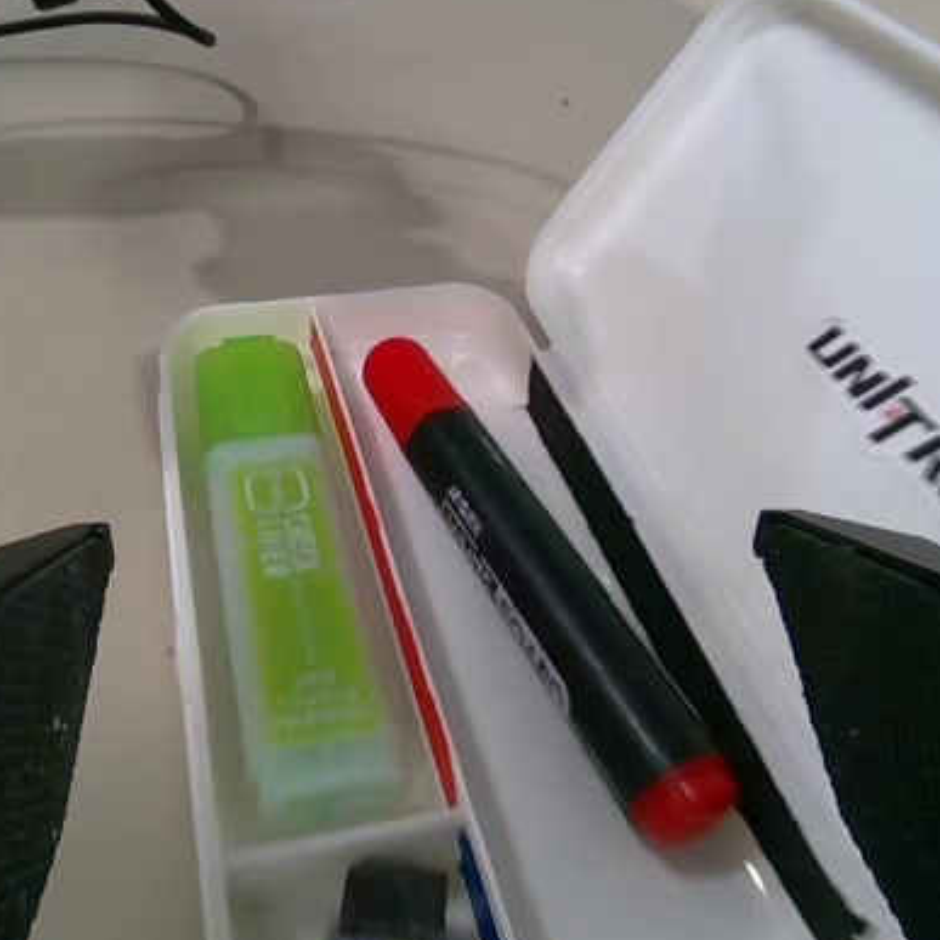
The width of the marker is 18mm.
